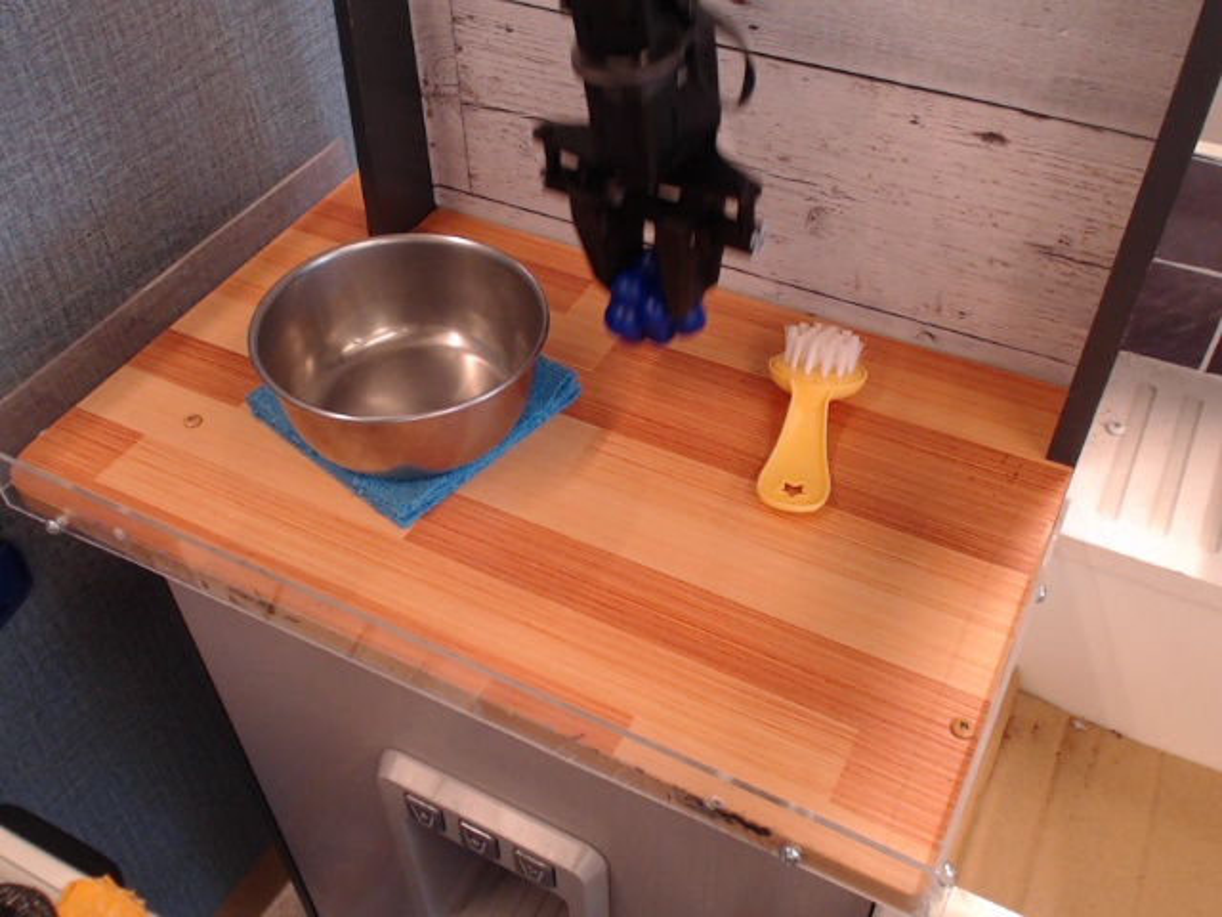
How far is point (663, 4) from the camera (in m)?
0.394
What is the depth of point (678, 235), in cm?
43.7
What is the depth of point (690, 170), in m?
0.431
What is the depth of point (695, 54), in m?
0.420
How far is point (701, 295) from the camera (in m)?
0.478
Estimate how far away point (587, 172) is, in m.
0.460
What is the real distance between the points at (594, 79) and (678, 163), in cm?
5.0
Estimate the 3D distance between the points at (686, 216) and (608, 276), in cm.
5.9
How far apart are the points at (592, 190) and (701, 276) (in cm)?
5.6
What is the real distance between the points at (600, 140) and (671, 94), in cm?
3.3
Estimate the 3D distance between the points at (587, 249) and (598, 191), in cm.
2.7
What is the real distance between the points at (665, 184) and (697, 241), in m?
0.026
